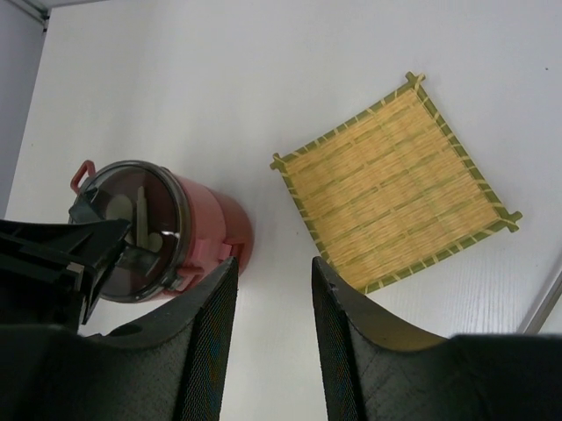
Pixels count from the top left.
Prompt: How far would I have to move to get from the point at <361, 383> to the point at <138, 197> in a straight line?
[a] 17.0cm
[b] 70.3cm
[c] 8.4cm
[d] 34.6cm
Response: [d] 34.6cm

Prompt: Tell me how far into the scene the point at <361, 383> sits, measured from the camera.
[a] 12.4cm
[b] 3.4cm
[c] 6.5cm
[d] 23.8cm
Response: [c] 6.5cm

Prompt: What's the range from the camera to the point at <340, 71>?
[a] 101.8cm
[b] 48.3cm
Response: [b] 48.3cm

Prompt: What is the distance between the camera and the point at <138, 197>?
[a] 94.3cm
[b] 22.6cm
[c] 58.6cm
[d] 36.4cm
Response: [d] 36.4cm

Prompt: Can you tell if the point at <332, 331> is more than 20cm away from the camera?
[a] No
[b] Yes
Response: [a] No

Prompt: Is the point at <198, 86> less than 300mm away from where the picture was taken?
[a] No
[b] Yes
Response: [a] No

